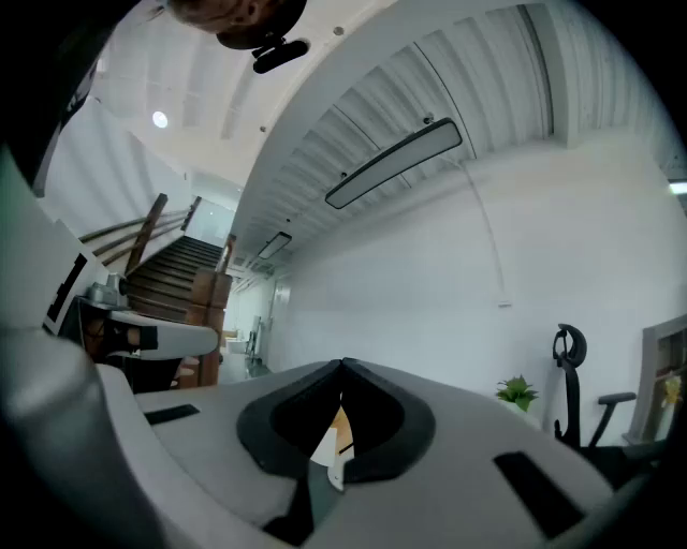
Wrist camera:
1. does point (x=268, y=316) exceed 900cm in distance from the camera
No
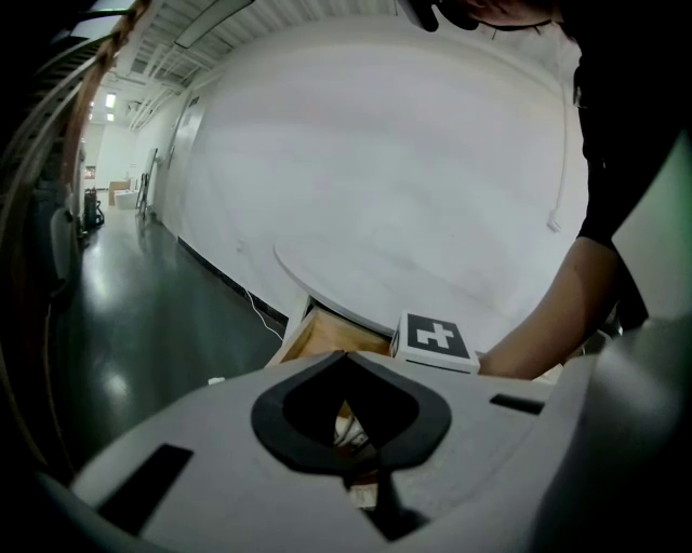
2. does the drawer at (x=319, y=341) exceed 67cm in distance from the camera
No
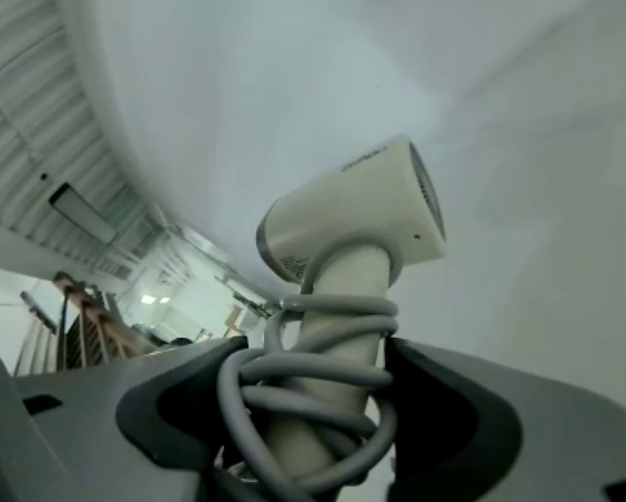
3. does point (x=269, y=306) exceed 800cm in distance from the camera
No
